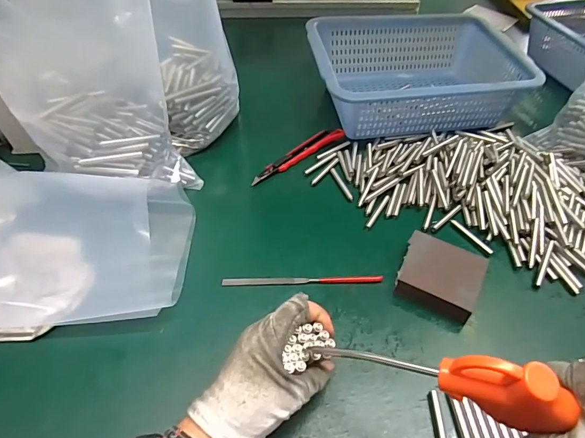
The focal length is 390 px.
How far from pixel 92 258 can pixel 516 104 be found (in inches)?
31.14

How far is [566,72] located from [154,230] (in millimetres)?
718

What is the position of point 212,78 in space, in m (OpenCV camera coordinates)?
(-0.098, -0.179, 0.514)

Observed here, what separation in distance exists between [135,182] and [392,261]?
0.26 m

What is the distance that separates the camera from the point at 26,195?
0.44 meters

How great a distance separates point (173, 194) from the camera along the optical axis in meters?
0.44

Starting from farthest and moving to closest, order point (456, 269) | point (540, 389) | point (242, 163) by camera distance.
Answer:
point (242, 163)
point (456, 269)
point (540, 389)

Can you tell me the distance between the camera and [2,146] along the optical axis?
57.1cm

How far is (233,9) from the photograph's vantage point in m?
0.84

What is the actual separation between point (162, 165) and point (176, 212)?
0.07m

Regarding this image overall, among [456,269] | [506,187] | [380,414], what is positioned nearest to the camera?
[380,414]

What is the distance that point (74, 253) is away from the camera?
0.42 metres

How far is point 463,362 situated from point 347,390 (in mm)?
140

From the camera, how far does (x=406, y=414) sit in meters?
0.32

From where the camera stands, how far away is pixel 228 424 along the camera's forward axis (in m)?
0.27

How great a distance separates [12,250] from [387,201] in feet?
1.28

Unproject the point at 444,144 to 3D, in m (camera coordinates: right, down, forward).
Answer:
(0.204, -0.100, 0.503)

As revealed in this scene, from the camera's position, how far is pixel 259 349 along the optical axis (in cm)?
29.1

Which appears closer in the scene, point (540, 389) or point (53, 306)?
point (540, 389)

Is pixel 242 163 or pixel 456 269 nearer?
pixel 456 269

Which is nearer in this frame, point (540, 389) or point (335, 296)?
point (540, 389)

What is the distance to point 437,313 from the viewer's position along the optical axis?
14.80 inches

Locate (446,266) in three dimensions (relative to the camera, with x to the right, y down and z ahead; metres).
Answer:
(0.157, 0.048, 0.383)
